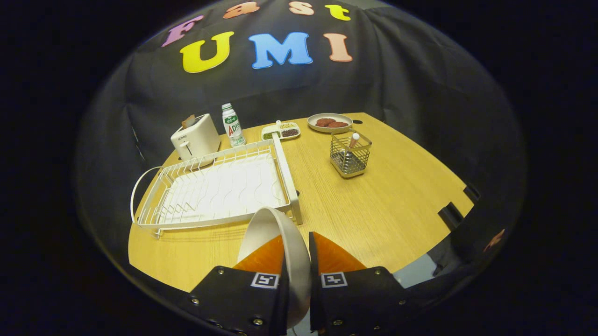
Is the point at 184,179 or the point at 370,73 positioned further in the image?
the point at 370,73

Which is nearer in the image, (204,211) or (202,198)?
(204,211)

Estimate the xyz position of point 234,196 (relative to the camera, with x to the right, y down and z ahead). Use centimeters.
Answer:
(-16.4, 6.1, 34.0)

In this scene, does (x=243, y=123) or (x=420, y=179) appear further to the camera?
(x=243, y=123)

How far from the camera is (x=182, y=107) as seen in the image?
1.858 ft

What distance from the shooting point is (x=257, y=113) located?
0.78 m

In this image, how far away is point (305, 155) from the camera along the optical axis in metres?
0.47

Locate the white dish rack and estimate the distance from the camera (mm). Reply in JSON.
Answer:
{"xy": [219, 189], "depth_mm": 361}

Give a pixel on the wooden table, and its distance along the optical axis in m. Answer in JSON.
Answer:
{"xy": [397, 205], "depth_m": 0.278}

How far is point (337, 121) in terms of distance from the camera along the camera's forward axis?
64.1 cm

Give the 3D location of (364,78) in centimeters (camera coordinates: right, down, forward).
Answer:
(42.5, -76.3, 79.4)

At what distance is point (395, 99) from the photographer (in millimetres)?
766

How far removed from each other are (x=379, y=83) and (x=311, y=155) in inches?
35.69

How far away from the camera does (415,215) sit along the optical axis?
0.24 m

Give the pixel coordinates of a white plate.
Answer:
[273, 233]

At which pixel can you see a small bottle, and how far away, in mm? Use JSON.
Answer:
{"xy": [232, 124], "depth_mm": 478}

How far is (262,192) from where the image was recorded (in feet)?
1.14

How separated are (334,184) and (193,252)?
372 mm

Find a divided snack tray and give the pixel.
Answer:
(281, 131)

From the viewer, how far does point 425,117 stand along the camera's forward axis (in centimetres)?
64.5

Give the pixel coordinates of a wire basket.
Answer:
[351,156]

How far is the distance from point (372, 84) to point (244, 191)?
1123 mm

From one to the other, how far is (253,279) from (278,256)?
3.6cm
